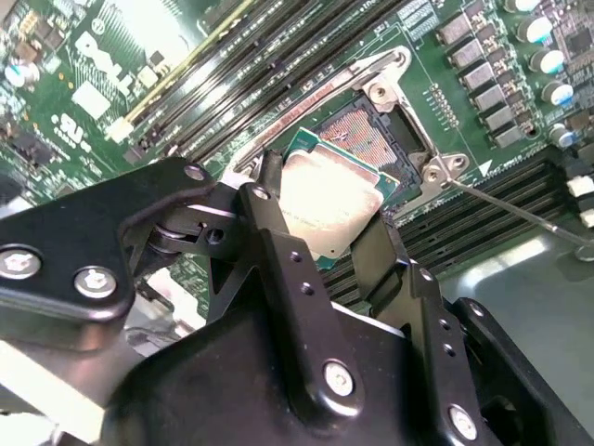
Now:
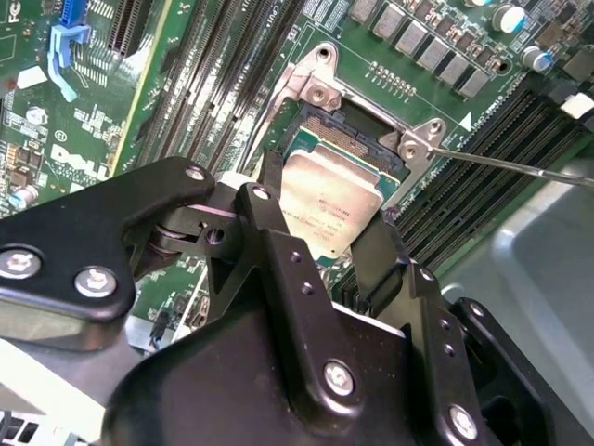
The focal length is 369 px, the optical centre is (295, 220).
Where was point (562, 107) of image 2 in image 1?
[569, 183]
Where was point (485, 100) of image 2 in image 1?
[507, 155]
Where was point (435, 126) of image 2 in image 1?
[459, 161]
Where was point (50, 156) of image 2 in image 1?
[76, 44]
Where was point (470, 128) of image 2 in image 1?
[485, 174]
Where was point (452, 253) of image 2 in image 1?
hidden
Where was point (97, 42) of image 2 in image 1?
out of view
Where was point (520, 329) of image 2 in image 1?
hidden
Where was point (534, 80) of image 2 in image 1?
[552, 152]
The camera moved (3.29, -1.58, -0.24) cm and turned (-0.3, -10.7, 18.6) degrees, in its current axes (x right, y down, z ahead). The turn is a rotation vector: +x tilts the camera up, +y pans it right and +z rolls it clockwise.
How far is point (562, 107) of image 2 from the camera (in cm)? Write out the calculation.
Same point in image 1: (569, 183)
Lens distortion: small
With the camera's turn undone = (569, 183) rotated by (0.3, 10.7, -18.6) degrees = (660, 61)
Shift in x = 660 - 562 = 98 px
Pixels from centre = 660 - 295 = 365 px
Depth = (focal length * move right - pixels from centre * move ahead) / shift = (369 * 3.29 - 365 * (-0.24)) / 98 = (1214.01 - (-87.6)) / 98 = 1301.61 / 98 = 13.3 cm
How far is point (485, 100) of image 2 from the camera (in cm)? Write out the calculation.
Same point in image 1: (507, 155)
Lens distortion: small
With the camera's turn undone = (507, 155) rotated by (0.3, 10.7, -18.6) degrees = (571, 59)
Shift in x = 571 - 485 = 86 px
Pixels from centre = 571 - 295 = 276 px
Depth = (focal length * move right - pixels from centre * move ahead) / shift = (369 * 3.29 - 276 * (-0.24)) / 86 = (1214.01 - (-66.24)) / 86 = 1280.25 / 86 = 14.9 cm
